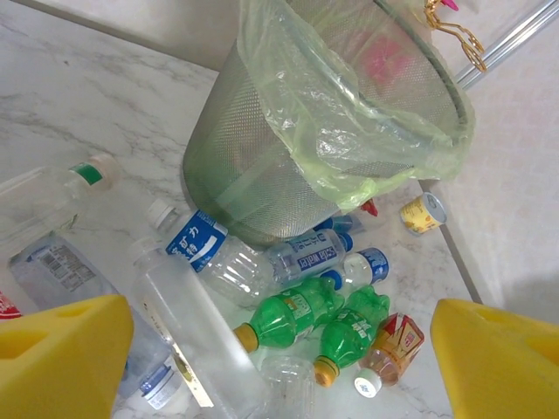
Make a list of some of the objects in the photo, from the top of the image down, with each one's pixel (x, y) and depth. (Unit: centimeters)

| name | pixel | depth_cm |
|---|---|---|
| metal rod | [545, 13] | 69.7 |
| green plastic bag | [355, 94] | 24.0 |
| metal mesh trash can | [317, 108] | 25.1 |
| clear plastic bottle | [38, 202] | 31.6 |
| yellow paper cup | [425, 213] | 68.6 |
| clear plastic bottle | [311, 253] | 45.8 |
| clear plastic bottle | [370, 265] | 51.4 |
| clear plastic bottle | [51, 271] | 28.8 |
| clear plastic bottle | [244, 275] | 39.3 |
| green plastic bottle | [283, 319] | 38.6 |
| green plastic bottle | [348, 338] | 42.7 |
| clear plastic bottle | [396, 345] | 46.2 |
| clear plastic bottle | [291, 379] | 40.7 |
| clear plastic bottle | [224, 381] | 32.2 |

